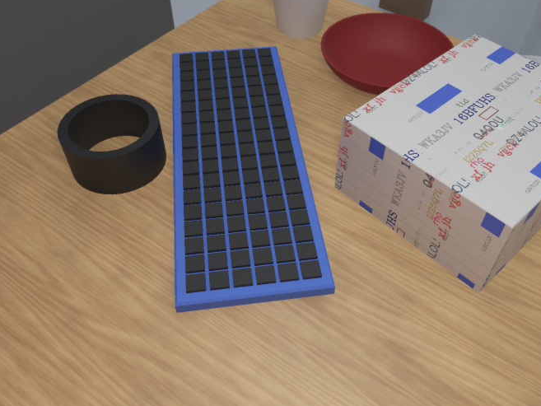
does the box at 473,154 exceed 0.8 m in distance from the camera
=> no
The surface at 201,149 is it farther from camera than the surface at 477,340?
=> yes
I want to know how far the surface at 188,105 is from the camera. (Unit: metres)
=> The z-distance from the camera to the surface at 188,105 is 0.59 m.
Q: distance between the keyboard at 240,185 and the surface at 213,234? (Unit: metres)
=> The direct distance between the keyboard at 240,185 and the surface at 213,234 works out to 0.06 m.
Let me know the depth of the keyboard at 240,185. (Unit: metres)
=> The keyboard at 240,185 is at a depth of 0.51 m.
